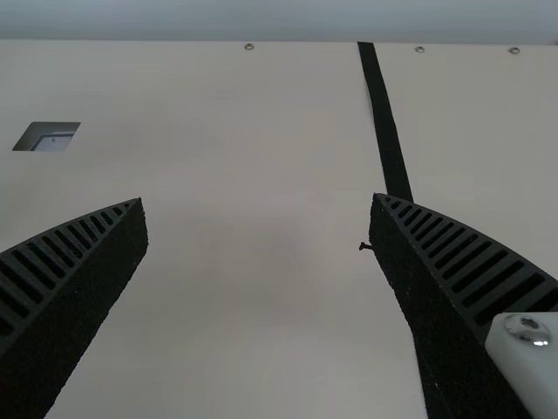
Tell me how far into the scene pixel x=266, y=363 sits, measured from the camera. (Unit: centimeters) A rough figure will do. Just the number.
25

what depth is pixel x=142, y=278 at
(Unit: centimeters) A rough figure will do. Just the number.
29

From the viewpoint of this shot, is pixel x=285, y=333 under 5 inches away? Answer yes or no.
no

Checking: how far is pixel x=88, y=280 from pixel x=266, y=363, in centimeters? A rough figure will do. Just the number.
19

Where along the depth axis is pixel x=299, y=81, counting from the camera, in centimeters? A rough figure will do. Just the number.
46

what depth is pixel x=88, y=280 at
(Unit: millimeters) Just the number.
87

